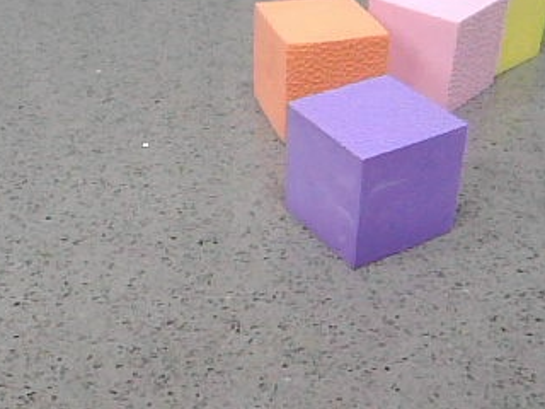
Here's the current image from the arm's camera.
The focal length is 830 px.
**Edge to edge, how wide is the purple cube at (x=373, y=172), in mm? Number only.**
81

**How much distance separates the camera from the purple cube at (x=373, y=172), in mm? Number only.**
356

